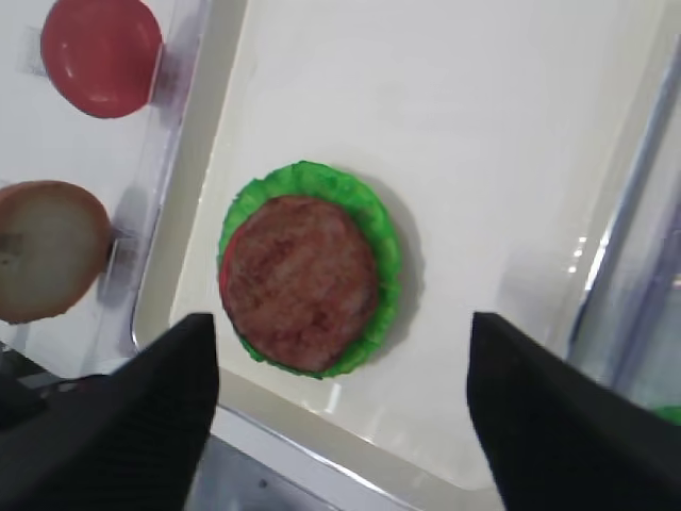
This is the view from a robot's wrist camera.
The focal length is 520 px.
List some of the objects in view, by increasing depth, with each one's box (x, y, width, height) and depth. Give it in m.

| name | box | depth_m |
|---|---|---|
| brown toy meat patty | [220, 196, 158, 176] | 0.263 |
| white tray | [136, 0, 528, 509] | 0.271 |
| green toy lettuce | [217, 161, 184, 218] | 0.290 |
| red toy tomato slice | [218, 225, 26, 89] | 0.299 |
| red toy tomato slice | [40, 0, 123, 118] | 0.313 |
| white tray | [0, 0, 210, 378] | 0.366 |

